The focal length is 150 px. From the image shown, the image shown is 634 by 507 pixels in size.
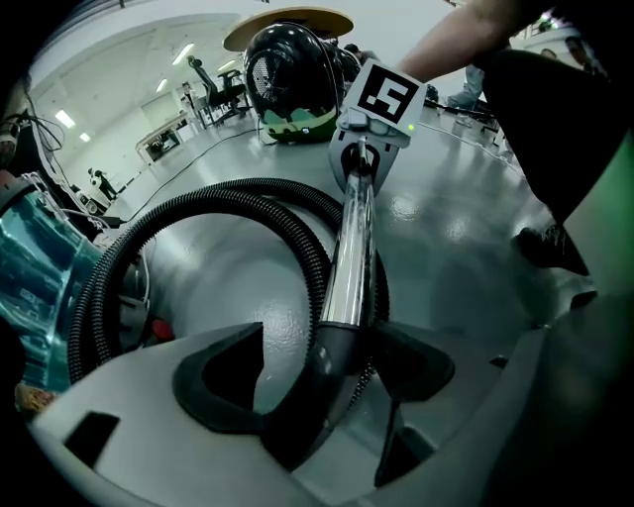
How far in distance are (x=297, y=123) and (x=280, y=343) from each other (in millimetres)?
586

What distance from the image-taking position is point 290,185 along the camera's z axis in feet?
0.871

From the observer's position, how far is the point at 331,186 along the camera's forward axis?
12.75 inches

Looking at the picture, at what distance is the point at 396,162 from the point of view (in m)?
0.378

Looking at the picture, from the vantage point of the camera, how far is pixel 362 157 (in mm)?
221

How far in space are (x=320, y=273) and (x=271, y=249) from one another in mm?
122

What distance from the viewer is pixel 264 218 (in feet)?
0.577

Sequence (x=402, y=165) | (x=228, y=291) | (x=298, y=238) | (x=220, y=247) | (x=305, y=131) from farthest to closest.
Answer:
(x=305, y=131), (x=402, y=165), (x=220, y=247), (x=228, y=291), (x=298, y=238)

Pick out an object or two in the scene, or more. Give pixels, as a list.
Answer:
- dark hose cuff (332, 361)

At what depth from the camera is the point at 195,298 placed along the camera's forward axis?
202mm

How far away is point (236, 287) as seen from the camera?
208mm

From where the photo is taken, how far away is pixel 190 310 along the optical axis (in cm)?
19.0

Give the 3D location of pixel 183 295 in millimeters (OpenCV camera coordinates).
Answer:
(-234, 80, 205)

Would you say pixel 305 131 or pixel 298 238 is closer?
pixel 298 238

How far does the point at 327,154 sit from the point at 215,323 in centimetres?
50.8

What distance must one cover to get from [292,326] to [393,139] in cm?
29.0

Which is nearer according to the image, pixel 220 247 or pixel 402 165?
pixel 220 247

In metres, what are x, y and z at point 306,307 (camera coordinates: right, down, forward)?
(-0.013, 0.075, 0.186)
